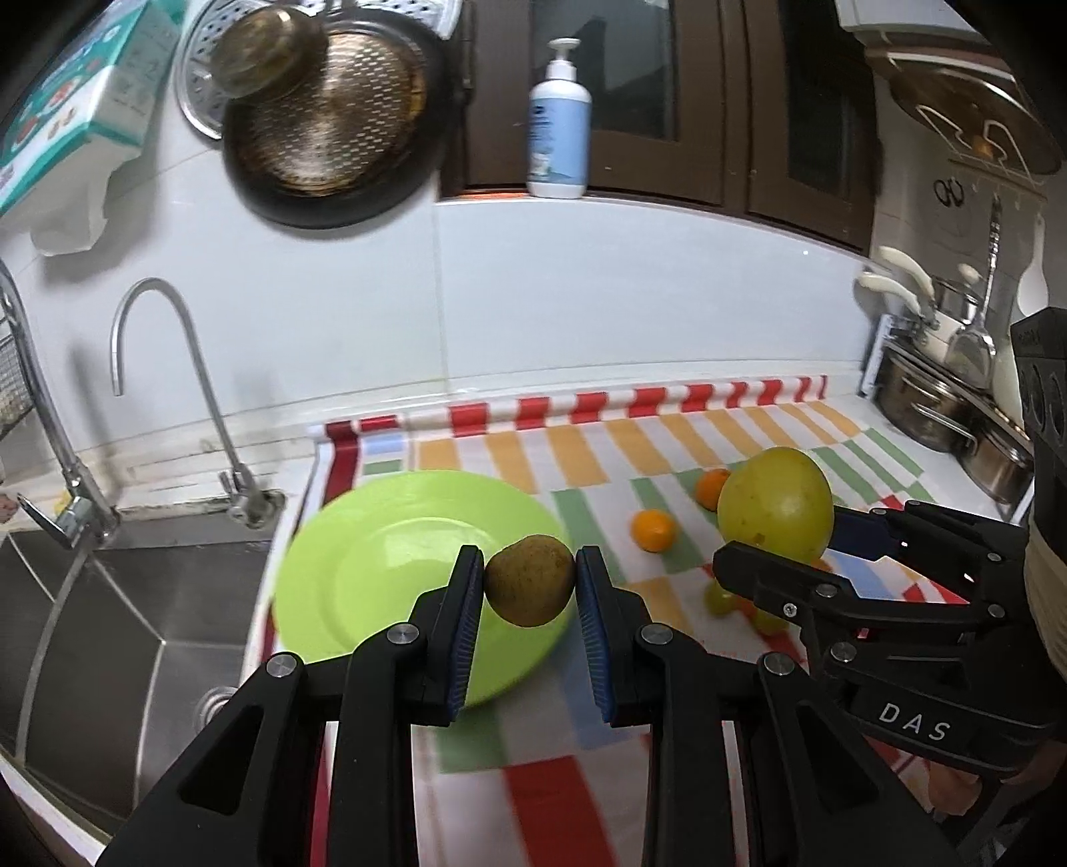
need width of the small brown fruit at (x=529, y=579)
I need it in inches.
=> 1.1 in
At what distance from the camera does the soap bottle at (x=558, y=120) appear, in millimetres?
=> 298 mm
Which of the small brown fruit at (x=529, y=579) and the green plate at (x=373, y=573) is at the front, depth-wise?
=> the small brown fruit
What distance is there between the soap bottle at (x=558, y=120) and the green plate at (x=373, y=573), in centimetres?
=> 43.6 cm
